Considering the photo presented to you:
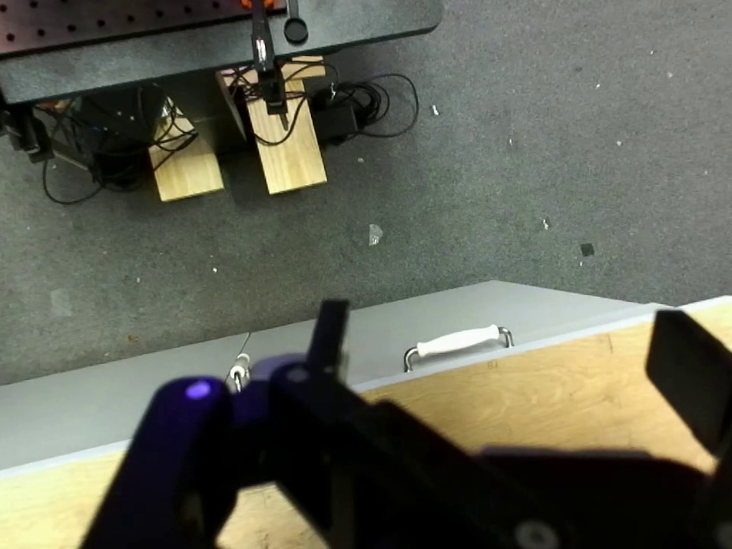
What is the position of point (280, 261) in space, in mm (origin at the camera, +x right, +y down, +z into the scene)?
(-267, -41, 1776)

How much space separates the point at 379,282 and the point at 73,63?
1215mm

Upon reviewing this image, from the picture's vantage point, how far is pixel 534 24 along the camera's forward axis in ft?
5.774

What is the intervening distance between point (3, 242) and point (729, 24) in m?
2.398

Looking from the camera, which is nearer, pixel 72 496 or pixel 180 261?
pixel 72 496

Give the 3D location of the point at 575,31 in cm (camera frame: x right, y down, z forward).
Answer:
(66.5, -77.2, 177.1)

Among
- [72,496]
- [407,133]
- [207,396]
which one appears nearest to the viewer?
[207,396]

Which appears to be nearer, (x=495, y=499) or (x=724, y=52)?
(x=495, y=499)

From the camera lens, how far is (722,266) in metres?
1.832

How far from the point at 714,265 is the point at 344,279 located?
4.007 ft

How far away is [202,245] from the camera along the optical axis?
5.793 feet

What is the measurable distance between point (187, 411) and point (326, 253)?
5.481 feet

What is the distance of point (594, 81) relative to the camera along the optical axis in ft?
5.842

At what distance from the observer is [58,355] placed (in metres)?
1.756

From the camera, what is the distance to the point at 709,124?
1820 millimetres

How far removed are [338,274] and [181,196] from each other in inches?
20.65

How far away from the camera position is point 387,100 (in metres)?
1.722

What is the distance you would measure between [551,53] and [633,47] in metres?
0.276

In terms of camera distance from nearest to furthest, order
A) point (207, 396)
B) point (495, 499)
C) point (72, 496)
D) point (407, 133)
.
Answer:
point (495, 499) → point (207, 396) → point (72, 496) → point (407, 133)

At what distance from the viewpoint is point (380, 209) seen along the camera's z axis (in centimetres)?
175.3

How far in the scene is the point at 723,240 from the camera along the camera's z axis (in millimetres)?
1830

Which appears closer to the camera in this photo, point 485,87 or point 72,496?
point 72,496

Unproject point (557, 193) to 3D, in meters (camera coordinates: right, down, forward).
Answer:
(0.610, -0.257, 1.780)
